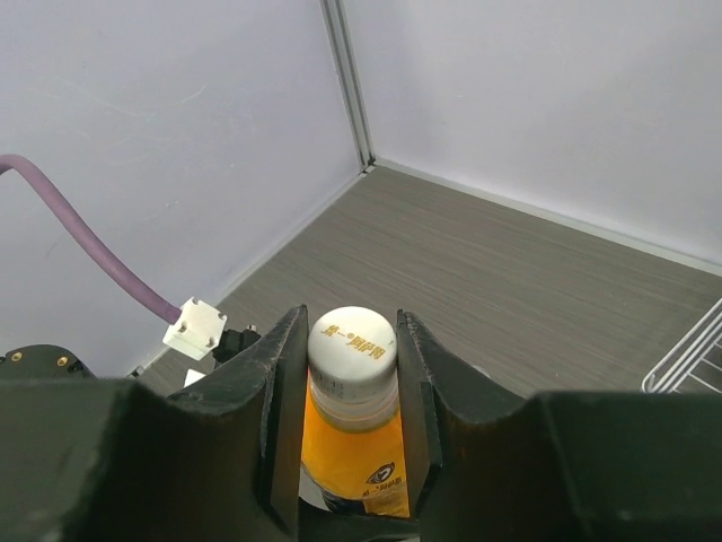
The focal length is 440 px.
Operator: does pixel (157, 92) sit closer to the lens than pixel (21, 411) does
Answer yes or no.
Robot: No
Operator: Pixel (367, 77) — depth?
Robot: Maybe 87 cm.
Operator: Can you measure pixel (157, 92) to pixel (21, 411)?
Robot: roughly 71 cm
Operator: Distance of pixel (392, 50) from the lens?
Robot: The depth is 79 cm.
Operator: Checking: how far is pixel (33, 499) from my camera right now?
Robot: Estimated at 3 cm.
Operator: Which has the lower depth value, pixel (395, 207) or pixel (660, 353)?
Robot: It looks like pixel (660, 353) is nearer.
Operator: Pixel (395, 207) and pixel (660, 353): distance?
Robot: Roughly 49 cm in a straight line.
